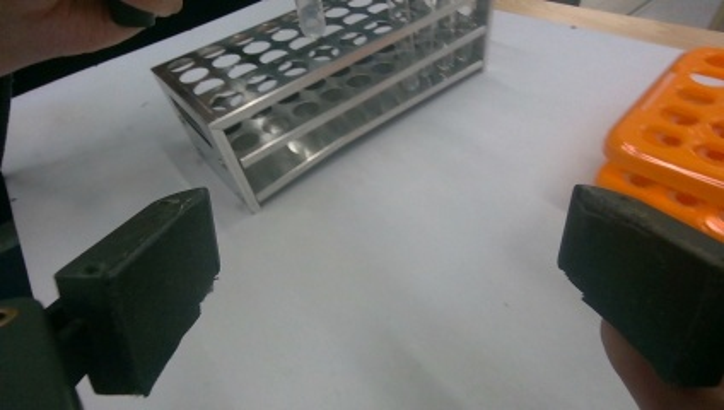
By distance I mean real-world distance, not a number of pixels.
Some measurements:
(1) Straight-line distance, the point at 282,315 to the point at 492,122?
Solution: 20.7 cm.
(2) whats closer to the camera the point at 84,173 or the point at 256,339
Solution: The point at 256,339.
(3) distance from camera to the point at 367,149?
Solution: 28.1 cm.
